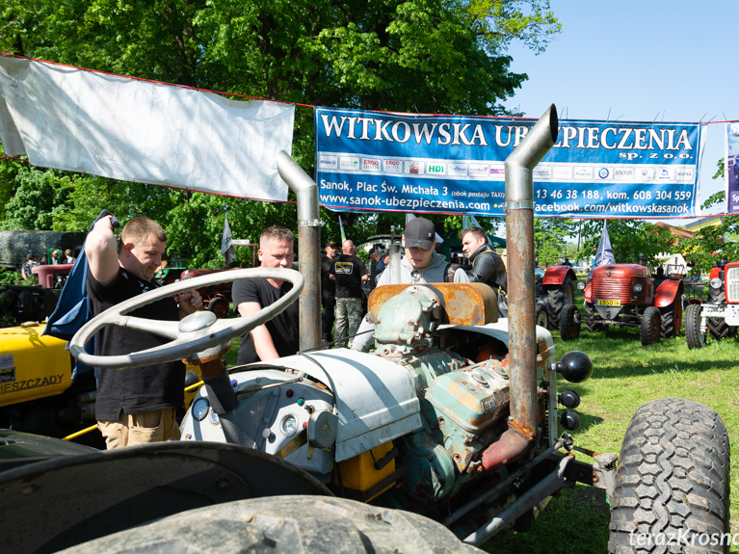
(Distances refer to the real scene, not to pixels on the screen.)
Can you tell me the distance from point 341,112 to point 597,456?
16.1 ft

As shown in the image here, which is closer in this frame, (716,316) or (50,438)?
(50,438)

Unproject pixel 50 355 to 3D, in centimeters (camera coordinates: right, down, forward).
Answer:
(-263, 64, 481)

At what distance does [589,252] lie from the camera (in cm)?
1949

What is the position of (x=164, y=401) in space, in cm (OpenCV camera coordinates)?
(-91, 55, 260)

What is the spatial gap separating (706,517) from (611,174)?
568 centimetres

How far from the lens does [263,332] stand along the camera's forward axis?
115 inches

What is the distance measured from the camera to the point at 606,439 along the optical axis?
525 cm

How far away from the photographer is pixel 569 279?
45.8 ft

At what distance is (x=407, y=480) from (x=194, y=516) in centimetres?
160

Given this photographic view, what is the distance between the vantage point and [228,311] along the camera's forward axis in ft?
48.9

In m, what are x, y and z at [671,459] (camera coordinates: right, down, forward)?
(1.33, 0.81, 2.63)

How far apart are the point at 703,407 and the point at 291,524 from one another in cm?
278

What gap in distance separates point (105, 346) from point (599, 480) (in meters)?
2.49

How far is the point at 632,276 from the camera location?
11.7m

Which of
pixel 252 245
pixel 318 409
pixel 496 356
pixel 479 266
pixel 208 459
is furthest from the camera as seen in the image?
pixel 252 245

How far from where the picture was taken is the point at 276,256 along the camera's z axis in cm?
305

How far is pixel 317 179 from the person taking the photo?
6.66 meters

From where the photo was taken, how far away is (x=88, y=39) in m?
15.6

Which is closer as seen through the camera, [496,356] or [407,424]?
[407,424]

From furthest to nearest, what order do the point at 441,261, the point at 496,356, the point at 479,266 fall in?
1. the point at 479,266
2. the point at 441,261
3. the point at 496,356

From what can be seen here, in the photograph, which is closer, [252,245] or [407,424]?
[407,424]

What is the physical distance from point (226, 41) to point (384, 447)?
12322mm
